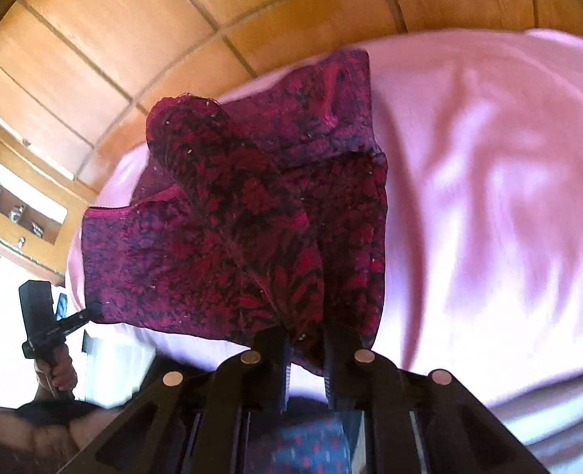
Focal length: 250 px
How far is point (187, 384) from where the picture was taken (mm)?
63 millimetres
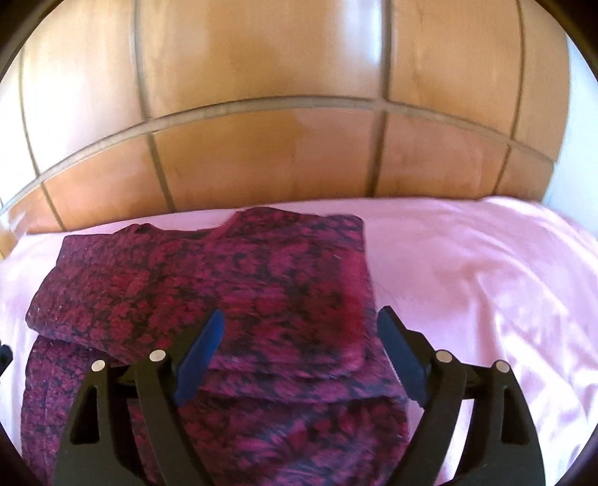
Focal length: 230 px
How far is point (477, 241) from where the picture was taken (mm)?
288 millimetres
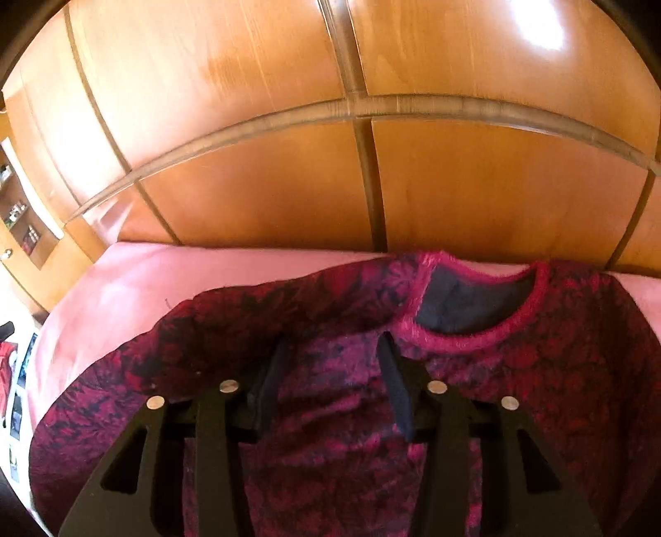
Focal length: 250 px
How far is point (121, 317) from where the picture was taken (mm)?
356 millimetres
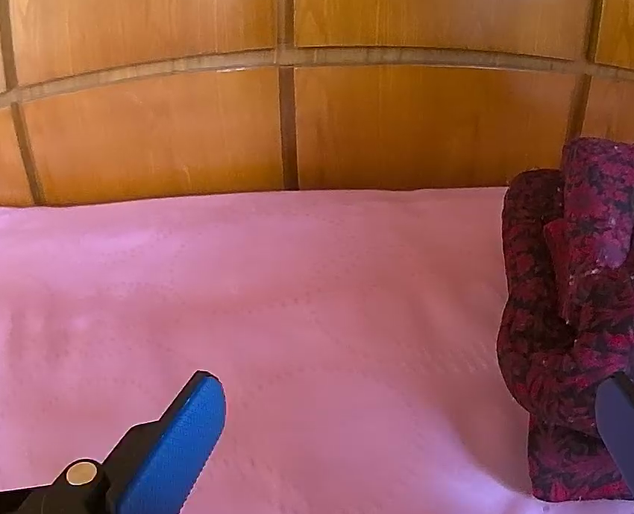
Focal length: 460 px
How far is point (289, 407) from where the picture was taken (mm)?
262 millimetres
